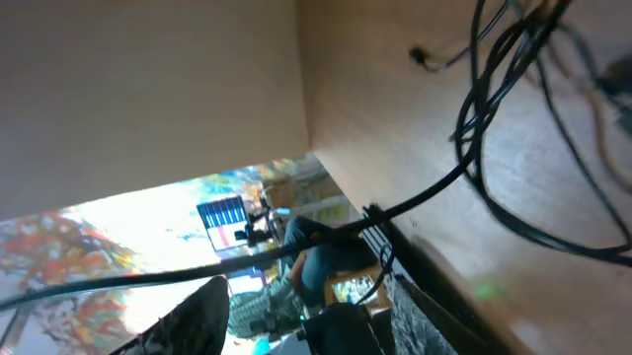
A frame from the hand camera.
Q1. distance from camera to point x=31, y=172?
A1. About 65.9 centimeters

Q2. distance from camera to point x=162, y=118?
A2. About 69.3 centimeters

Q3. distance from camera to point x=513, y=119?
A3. About 23.3 centimeters

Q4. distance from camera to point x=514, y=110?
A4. About 23.0 centimeters

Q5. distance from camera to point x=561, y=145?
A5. About 20.4 centimeters

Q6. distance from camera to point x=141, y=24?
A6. About 60.6 centimeters

